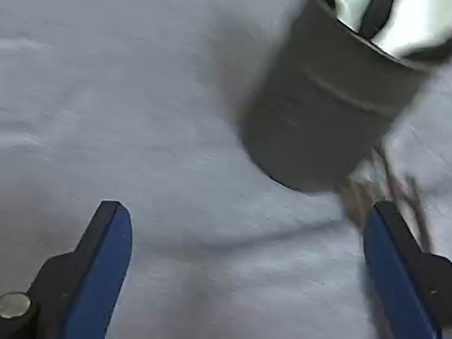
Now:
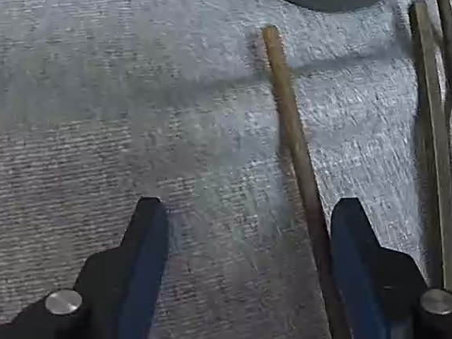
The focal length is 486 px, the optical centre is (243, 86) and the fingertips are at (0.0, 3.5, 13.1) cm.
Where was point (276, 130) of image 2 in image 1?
[270, 277]
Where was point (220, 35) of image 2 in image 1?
[243, 209]
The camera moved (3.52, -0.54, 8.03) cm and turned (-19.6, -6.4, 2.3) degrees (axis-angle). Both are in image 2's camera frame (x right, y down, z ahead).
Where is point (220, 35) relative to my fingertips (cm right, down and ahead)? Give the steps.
Same point in image 1: (243, 209)
Lens distortion: small
Corrected for the turn = (243, 209) rotated by (19.6, 6.4, -2.3) degrees = (299, 39)
Parallax in x = 299 - 220 = 79 px
Pixels from centre = 299 - 243 = 56 px
Depth = (focal length * move right - pixels from centre * move ahead) / parallax = (486 * 3.52 - 56 * 8.03) / 79 = (1710.72 - 449.68) / 79 = 1261.04 / 79 = 16.0 cm
Right of the camera = (x - centre x) * depth / focal length = (220 - 243) * 16.0 / 486 = -0.8 cm
Down from the camera = (y - centre y) * depth / focal length = (35 - 86) * 16.0 / 486 = -1.7 cm
From the fingertips = (right, down, depth) - fingertips = (-0.8, -1.7, 16.0) - (0.0, 3.5, 13.1) = (-0.8, -5.2, 2.9) cm
Between the fingers? no
